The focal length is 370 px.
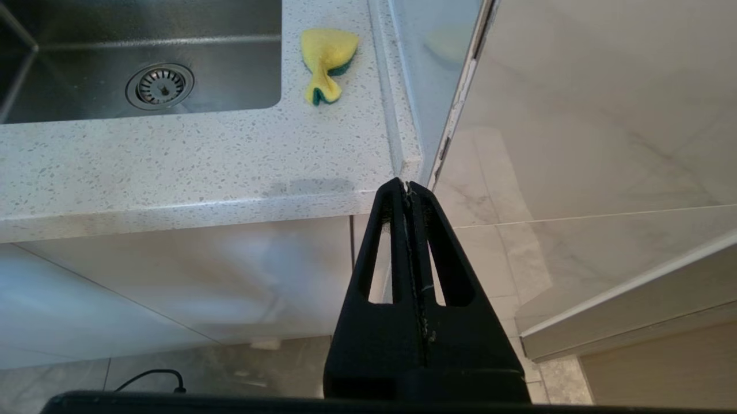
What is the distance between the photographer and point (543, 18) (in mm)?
173

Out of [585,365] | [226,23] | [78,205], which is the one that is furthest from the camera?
[585,365]

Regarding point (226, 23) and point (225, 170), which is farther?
point (226, 23)

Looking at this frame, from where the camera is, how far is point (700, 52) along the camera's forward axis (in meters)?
0.200

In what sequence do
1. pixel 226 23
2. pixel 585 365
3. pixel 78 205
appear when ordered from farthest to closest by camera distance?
1. pixel 585 365
2. pixel 226 23
3. pixel 78 205

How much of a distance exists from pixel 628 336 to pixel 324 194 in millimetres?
746

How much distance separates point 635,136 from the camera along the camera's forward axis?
0.264 metres

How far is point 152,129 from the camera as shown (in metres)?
0.317

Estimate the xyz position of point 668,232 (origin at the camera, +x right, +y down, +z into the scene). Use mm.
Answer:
(359, 31, 447)

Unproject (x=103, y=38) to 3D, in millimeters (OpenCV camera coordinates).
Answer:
(-483, -303, 661)

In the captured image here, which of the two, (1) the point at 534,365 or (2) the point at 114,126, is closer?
(2) the point at 114,126

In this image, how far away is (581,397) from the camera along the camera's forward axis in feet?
3.347

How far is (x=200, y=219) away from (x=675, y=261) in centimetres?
64.2

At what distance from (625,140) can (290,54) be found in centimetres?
31.0

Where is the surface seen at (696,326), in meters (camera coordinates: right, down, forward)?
(0.542, 0.199, 0.615)

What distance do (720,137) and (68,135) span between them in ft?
1.694

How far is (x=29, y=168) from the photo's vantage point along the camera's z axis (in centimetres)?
29.5

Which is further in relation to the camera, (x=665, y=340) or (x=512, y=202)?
(x=665, y=340)

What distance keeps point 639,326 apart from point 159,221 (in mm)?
795

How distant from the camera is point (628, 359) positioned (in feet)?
2.721

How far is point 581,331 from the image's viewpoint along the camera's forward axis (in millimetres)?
812

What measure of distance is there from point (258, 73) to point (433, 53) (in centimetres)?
50.6

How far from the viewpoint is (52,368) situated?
1.059m
